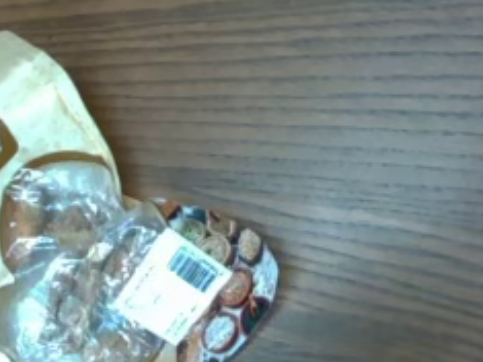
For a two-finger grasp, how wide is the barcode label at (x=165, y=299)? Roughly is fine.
4 centimetres.

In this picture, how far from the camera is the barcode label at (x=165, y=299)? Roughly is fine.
33 centimetres.

